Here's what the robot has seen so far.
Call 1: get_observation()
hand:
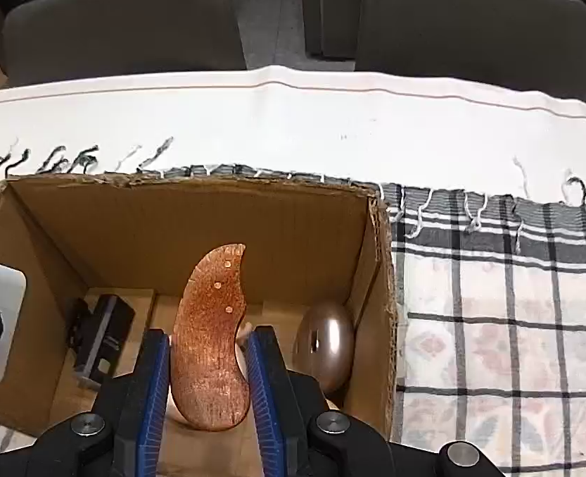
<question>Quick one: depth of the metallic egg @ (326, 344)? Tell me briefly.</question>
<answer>Looks like 27.6 cm.</answer>
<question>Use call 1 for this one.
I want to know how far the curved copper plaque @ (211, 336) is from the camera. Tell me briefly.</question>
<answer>The camera is 11.8 cm from the curved copper plaque @ (211, 336).</answer>
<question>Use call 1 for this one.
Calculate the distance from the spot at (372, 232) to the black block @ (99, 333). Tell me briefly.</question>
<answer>It's about 20.6 cm.</answer>
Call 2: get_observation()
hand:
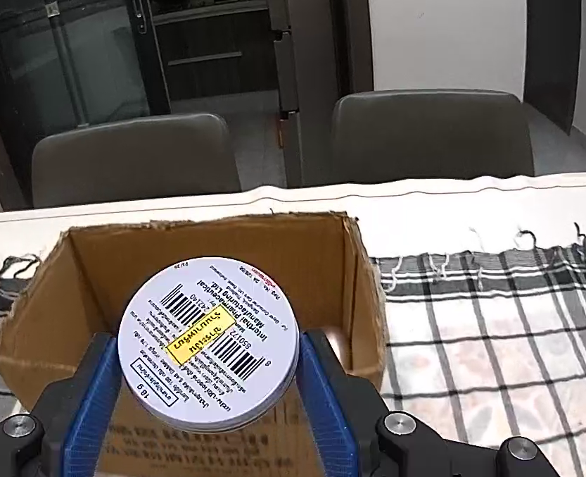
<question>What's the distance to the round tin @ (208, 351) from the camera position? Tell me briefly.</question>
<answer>About 10.7 cm.</answer>
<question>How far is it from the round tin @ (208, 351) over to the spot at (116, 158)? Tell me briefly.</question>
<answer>It comes to 64.0 cm.</answer>
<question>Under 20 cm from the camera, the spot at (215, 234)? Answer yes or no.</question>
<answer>No.</answer>
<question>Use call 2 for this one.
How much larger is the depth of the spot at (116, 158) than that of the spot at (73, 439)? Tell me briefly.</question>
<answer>Close to 59.9 cm.</answer>
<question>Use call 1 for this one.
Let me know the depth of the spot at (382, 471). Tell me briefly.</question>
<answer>I'd estimate 6.7 cm.</answer>
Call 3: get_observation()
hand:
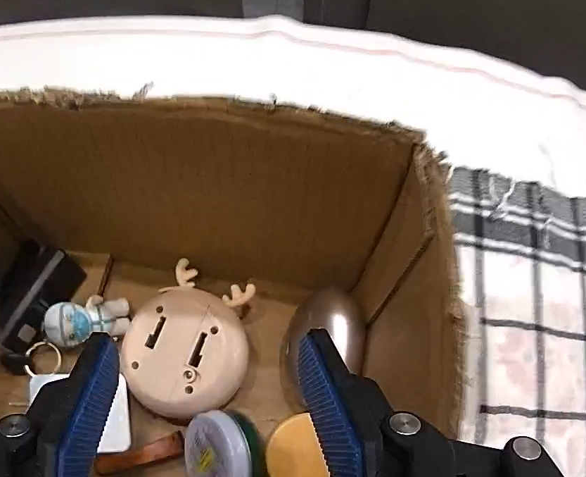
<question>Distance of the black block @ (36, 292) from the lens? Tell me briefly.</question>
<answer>I'd estimate 21.8 cm.</answer>
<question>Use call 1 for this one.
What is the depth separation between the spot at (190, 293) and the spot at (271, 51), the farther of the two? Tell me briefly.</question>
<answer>Just about 161.2 cm.</answer>
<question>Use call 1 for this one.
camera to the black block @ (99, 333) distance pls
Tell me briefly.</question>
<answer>Estimated at 28.9 cm.</answer>
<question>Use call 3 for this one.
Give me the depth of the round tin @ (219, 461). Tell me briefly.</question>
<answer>Around 17.2 cm.</answer>
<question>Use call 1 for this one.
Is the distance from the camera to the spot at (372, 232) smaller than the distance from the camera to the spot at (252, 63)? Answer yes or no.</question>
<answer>Yes.</answer>
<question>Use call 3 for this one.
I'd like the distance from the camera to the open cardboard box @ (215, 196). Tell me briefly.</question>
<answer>Approximately 19.6 cm.</answer>
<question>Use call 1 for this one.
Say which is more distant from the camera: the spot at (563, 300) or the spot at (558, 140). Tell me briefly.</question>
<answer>Probably the spot at (558, 140).</answer>
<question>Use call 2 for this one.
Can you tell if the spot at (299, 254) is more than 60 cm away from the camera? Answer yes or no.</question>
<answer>No.</answer>
